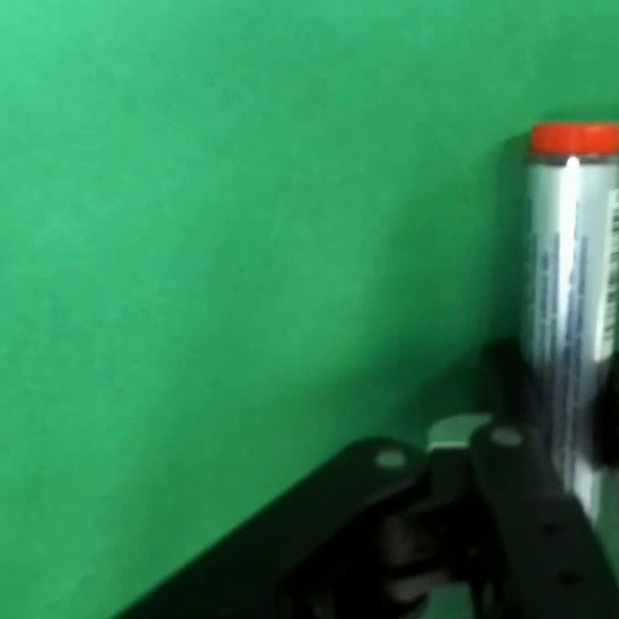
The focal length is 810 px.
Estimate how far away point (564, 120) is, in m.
0.16
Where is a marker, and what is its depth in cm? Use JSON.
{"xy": [572, 264], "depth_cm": 15.0}
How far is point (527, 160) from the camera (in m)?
0.15
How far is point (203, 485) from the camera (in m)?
0.17
